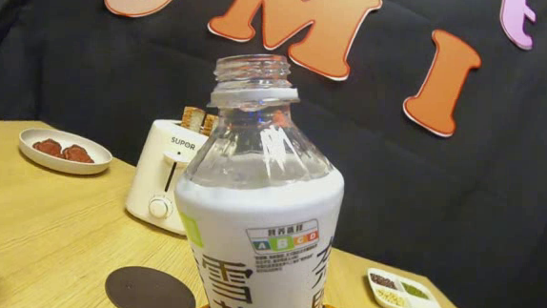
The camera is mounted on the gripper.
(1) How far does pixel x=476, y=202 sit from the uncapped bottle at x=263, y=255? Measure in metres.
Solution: 0.742 metres.
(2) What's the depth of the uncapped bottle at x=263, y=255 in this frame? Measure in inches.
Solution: 3.2 inches.
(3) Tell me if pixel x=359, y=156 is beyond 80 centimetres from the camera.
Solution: No.
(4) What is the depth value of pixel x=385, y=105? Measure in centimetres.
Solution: 62.3 centimetres.
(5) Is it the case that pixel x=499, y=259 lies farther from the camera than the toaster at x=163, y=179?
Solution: Yes.
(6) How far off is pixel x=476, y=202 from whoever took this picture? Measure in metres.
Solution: 0.628 metres.
